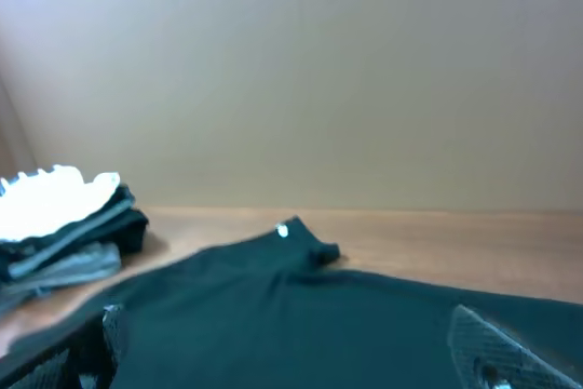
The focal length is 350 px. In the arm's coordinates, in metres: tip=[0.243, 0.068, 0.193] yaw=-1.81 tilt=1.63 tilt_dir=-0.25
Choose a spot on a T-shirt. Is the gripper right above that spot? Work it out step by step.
T-shirt: pixel (251, 319)
Going straight down, the gripper lands: below the image
Offset right in the image ≈ -0.076 m
Offset up in the image ≈ 0.253 m
Image right, in the arm's axes = (cos(yaw), sin(yaw)) = (cos(-1.81), sin(-1.81)) = (-0.237, -0.972)
Image up, in the arm's axes = (-sin(yaw), cos(yaw)) = (0.972, -0.237)
Move = offset right × image right + offset up × image up = -0.076 × (-0.237, -0.972) + 0.253 × (0.972, -0.237) = (0.264, 0.014) m
Goal = tip + move = (0.243, 0.068) + (0.264, 0.014) = (0.507, 0.082) m
Distance to move = √(0.264² + 0.014²) = 0.264 m
Lined up (within 0.02 m)? 0.264 ≥ 0.02, so no
